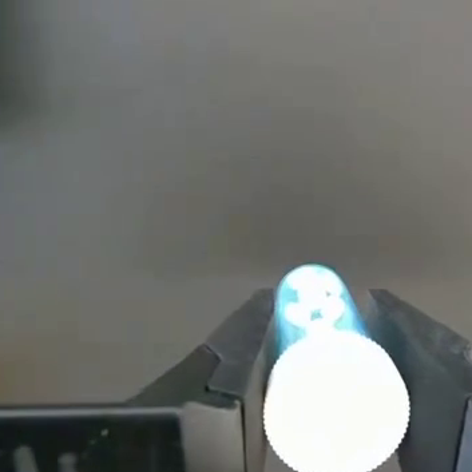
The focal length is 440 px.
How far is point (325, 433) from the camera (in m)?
0.075
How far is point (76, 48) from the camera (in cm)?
16.8
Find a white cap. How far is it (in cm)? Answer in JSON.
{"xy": [336, 408], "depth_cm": 7.5}
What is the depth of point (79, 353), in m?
0.194
